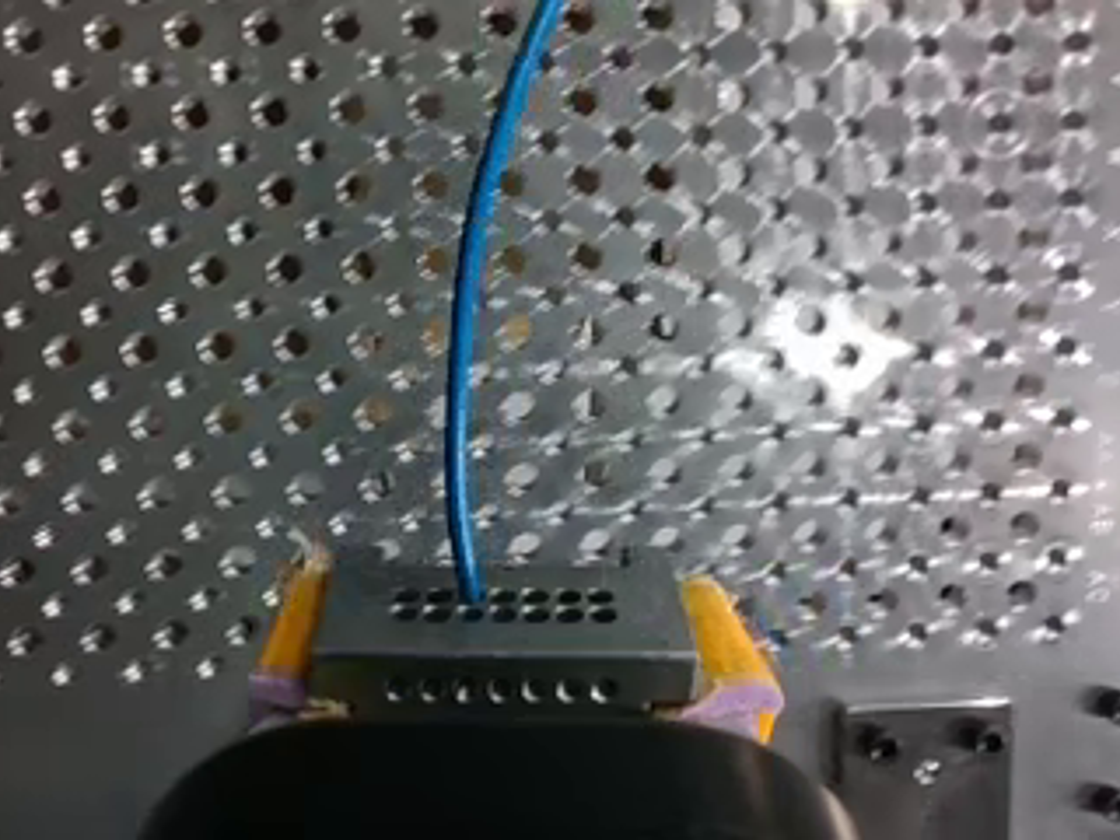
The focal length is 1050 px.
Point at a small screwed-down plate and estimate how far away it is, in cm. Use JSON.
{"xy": [911, 750], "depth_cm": 30.3}
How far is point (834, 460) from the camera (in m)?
0.292
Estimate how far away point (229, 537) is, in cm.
29.0
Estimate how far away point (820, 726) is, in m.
0.305
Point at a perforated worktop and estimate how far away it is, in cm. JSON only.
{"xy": [8, 351], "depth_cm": 28.0}
